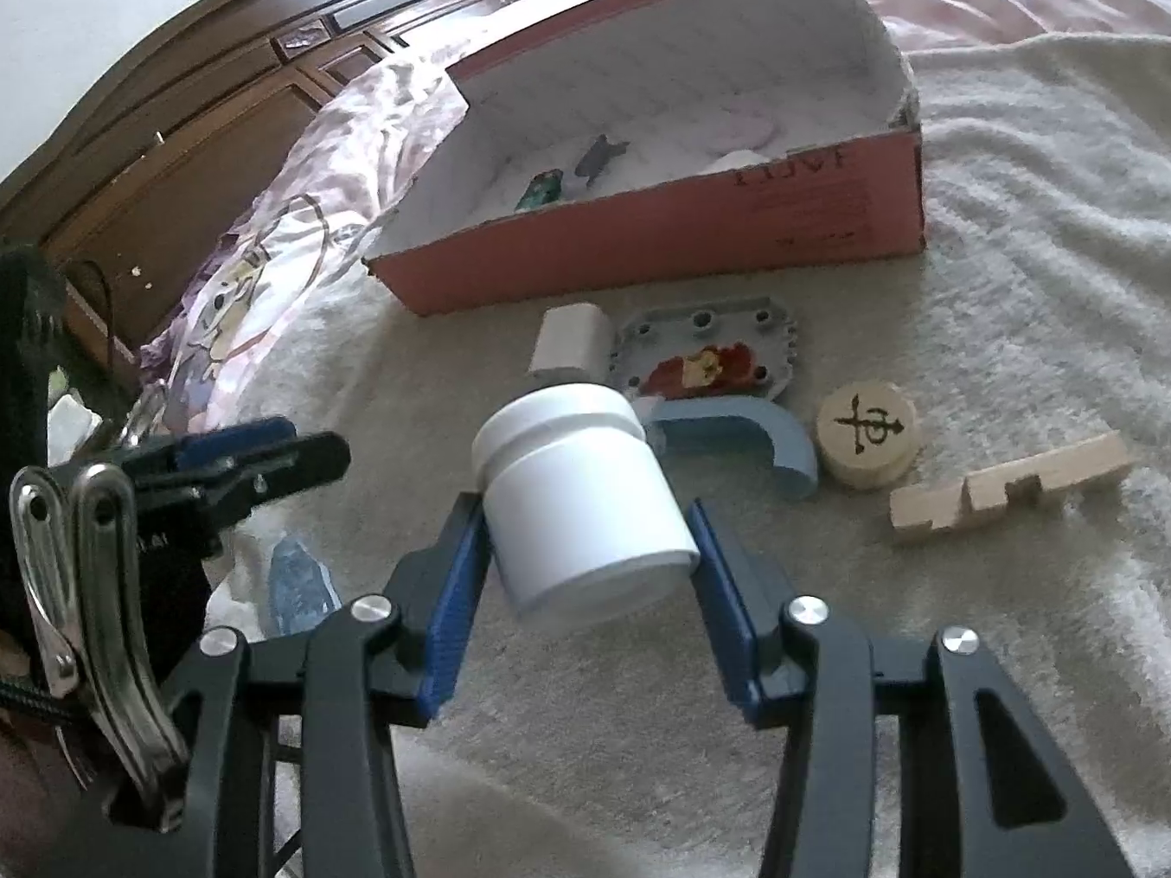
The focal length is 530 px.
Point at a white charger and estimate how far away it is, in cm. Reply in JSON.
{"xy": [570, 338], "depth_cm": 19.2}
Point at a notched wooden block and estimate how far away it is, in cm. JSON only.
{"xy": [1013, 489], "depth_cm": 10.1}
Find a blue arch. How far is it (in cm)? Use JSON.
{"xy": [743, 437], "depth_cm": 15.3}
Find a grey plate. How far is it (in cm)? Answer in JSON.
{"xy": [706, 348], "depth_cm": 17.5}
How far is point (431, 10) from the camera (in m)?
1.29
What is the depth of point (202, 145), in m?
0.79
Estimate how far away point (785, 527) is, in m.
0.14
